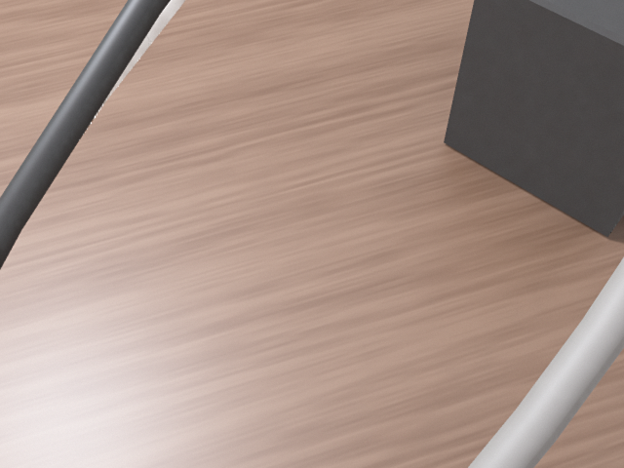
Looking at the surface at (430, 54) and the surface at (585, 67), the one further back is the surface at (430, 54).
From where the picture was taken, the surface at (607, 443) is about 13.6 inches away.
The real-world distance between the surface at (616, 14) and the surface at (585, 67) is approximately 1.0 inches.
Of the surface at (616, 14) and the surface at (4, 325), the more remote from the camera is the surface at (4, 325).
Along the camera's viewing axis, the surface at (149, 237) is 15.9 inches out.
